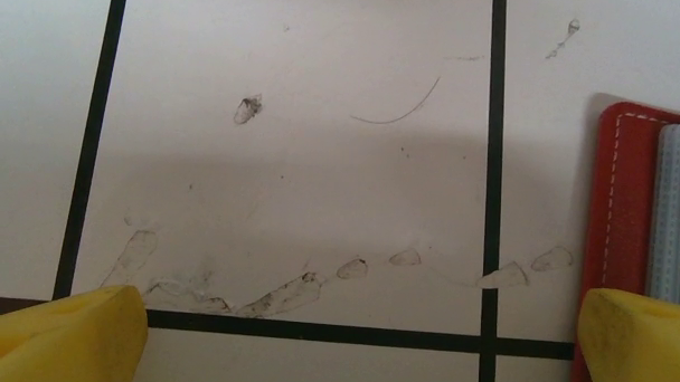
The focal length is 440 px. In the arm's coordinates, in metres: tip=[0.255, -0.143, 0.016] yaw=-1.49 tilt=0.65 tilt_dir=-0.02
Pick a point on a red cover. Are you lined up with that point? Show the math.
Red cover: pixel (630, 126)
Where the gripper would land if lowered vertically: (358, 302)
Offset right in the image ≈ 0.065 m
Offset up in the image ≈ 0.042 m
Image right, in the arm's axes = (cos(yaw), sin(yaw)) = (cos(-1.49), sin(-1.49)) = (0.081, -0.997)
Image up, in the arm's axes = (-sin(yaw), cos(yaw)) = (0.997, 0.081)
Move = offset right * image right + offset up * image up = 0.065 * (0.081, -0.997) + 0.042 * (0.997, 0.081) = (0.047, -0.061) m
New position = tip + move = (0.255, -0.143) + (0.047, -0.061) = (0.302, -0.204) m
Length of the move = sqrt(0.047^2 + (-0.061)^2) = 0.077 m
Lined up (within 0.02 m)? 0.077 >= 0.02, so no
